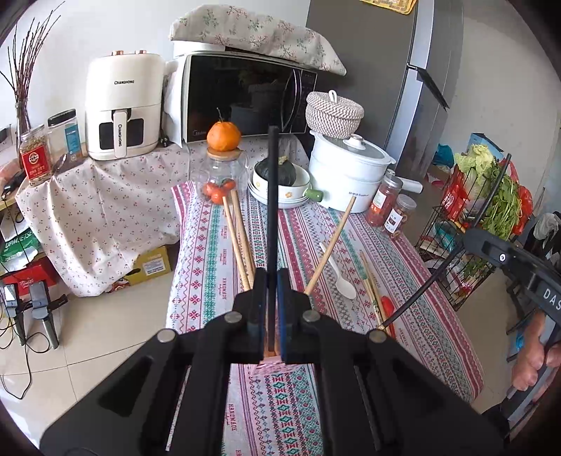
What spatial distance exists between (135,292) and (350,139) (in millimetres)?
820

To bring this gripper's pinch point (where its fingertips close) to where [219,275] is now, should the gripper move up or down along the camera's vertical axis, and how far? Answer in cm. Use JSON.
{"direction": "down", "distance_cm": 6.1}

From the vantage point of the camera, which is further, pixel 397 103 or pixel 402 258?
pixel 397 103

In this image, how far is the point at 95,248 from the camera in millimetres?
462

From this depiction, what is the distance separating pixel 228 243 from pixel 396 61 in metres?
0.80

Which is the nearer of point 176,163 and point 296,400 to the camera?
point 296,400

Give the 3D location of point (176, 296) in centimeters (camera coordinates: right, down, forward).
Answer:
(-15.5, 12.3, 31.3)

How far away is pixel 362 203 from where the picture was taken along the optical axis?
55.3 cm

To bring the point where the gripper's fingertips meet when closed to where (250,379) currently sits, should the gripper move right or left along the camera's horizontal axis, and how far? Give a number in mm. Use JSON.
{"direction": "left", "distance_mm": 28}

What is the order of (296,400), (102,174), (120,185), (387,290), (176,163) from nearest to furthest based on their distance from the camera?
1. (296,400)
2. (387,290)
3. (102,174)
4. (120,185)
5. (176,163)

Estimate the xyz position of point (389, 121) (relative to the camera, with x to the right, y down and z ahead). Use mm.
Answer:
(424, -356, 628)

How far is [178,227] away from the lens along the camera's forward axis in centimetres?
67.6

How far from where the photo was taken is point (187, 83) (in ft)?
1.35

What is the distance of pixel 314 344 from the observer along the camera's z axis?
6.6 centimetres

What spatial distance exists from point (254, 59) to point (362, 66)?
446mm

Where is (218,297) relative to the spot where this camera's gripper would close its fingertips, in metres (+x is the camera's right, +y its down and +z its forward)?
(-0.085, 0.090, 0.198)

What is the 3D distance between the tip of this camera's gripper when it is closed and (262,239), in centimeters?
32.3

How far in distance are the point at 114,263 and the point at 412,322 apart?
743 millimetres

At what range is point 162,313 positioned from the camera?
22.28 inches

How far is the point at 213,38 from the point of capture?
339mm

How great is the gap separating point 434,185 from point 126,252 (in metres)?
3.00

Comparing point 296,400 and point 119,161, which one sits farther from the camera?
point 119,161

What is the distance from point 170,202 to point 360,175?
54.8 cm

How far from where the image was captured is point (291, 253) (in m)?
0.44

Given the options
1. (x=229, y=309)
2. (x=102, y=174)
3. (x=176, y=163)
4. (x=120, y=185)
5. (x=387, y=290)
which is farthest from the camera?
(x=176, y=163)

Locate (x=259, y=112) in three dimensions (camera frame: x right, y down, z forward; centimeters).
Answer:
(-3.6, -32.9, 60.0)

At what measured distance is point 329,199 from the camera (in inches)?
22.13
